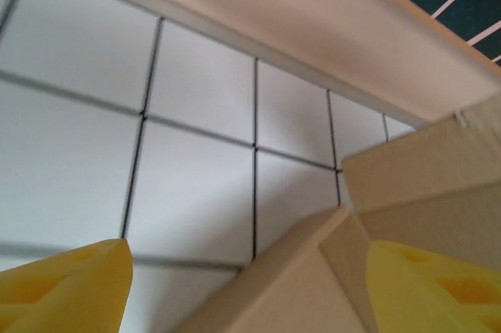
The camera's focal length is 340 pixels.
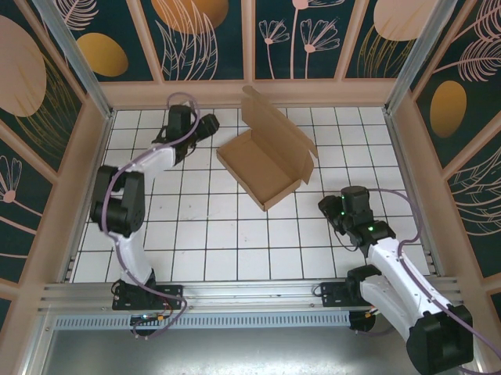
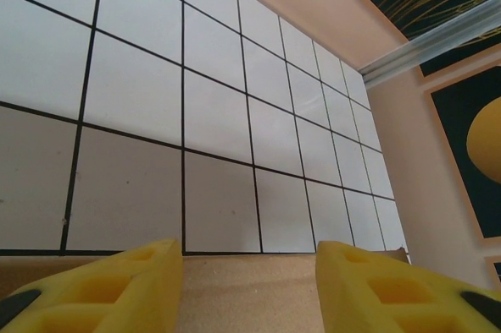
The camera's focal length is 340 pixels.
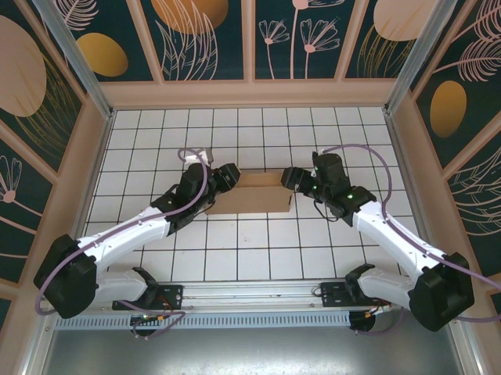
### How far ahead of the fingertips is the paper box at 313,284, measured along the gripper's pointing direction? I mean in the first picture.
4.8 inches

